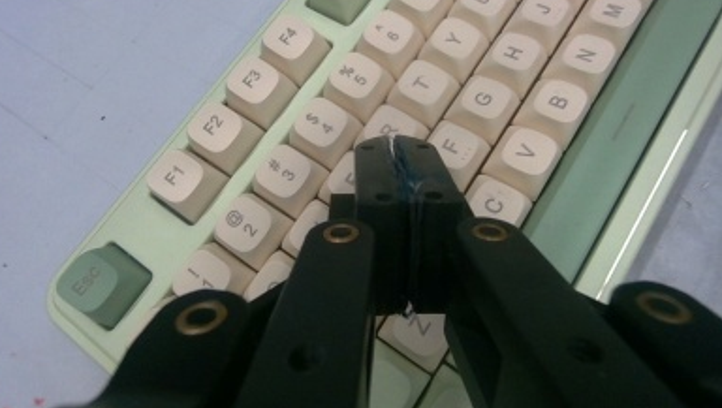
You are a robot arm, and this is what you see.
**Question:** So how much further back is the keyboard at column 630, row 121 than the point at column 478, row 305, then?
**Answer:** Roughly 0.045m.

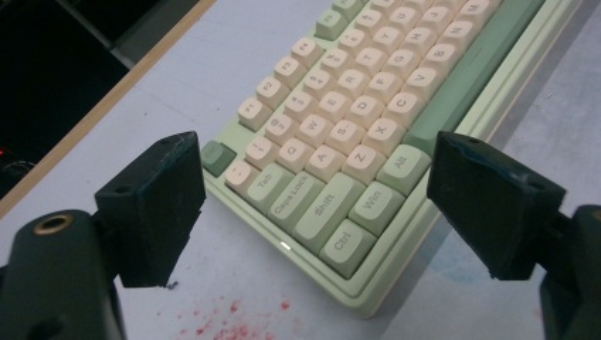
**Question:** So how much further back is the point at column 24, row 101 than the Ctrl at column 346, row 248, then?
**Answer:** Roughly 1.193m.

